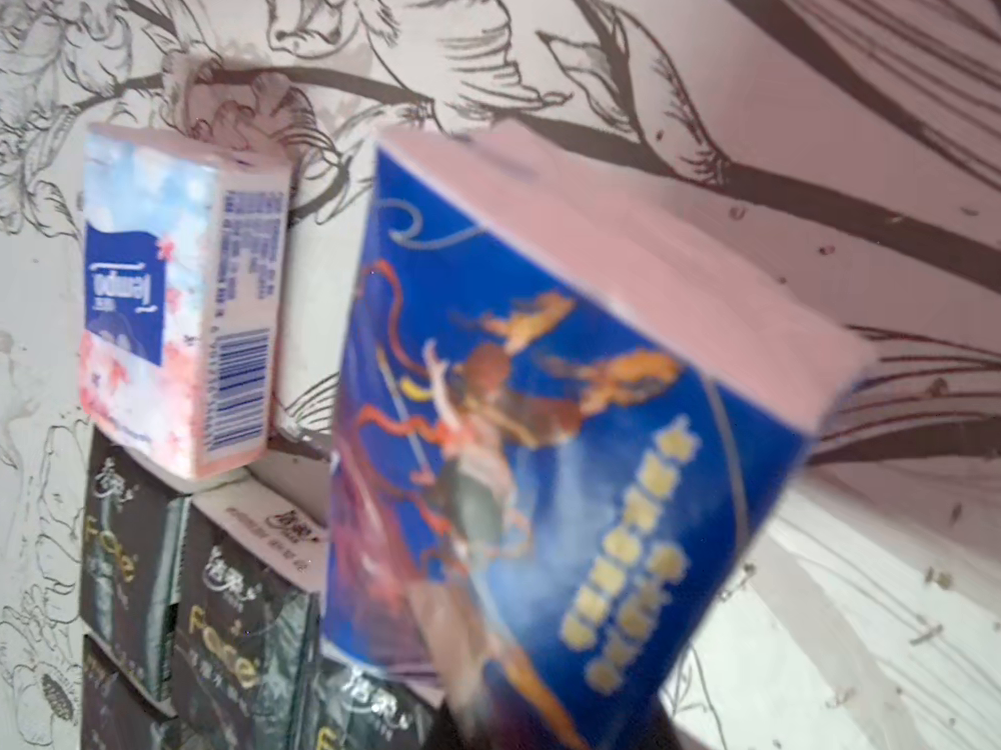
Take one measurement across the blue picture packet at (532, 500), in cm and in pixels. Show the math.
Real span ≈ 4.7 cm
Opposite edges: (340, 380), (708, 610)
Apparent span = √((708 − 340)² + (610 − 380)²) = 434 px
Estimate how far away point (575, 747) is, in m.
0.067
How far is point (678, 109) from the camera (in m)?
0.124
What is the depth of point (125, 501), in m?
0.186
